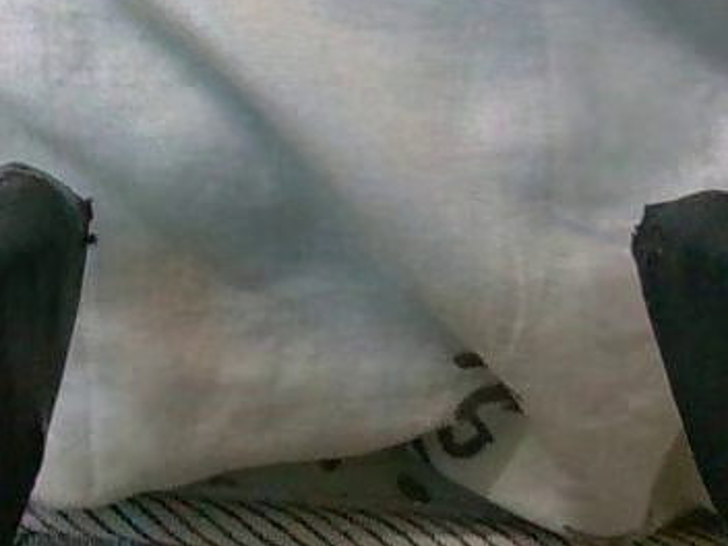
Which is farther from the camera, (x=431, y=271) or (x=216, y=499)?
(x=216, y=499)

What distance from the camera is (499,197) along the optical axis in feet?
0.398

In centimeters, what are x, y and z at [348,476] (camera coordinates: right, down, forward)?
(-0.4, 4.4, 18.9)

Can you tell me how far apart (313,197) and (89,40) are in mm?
38

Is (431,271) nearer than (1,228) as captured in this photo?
No

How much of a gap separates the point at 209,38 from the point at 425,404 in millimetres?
73

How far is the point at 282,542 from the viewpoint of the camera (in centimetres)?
18.3

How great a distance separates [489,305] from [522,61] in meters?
0.036

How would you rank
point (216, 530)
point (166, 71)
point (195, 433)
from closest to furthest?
point (166, 71) → point (195, 433) → point (216, 530)

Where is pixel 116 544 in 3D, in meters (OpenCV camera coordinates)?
(-0.052, 0.057, 0.181)

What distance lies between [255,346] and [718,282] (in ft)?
0.238

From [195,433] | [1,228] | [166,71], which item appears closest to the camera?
[1,228]

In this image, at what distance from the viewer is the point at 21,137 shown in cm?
11.7

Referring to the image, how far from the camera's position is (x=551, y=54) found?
118 millimetres

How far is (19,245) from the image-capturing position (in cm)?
7.7

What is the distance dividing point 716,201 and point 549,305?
0.111 ft

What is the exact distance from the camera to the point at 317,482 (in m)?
0.188

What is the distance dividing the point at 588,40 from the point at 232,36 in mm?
50

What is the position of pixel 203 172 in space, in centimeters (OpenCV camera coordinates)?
(-2.3, -1.4, 12.0)

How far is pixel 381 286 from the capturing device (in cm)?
13.2

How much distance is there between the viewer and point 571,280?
0.418 feet

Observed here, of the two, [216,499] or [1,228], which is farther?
[216,499]

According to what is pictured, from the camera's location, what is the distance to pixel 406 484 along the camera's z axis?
0.190m
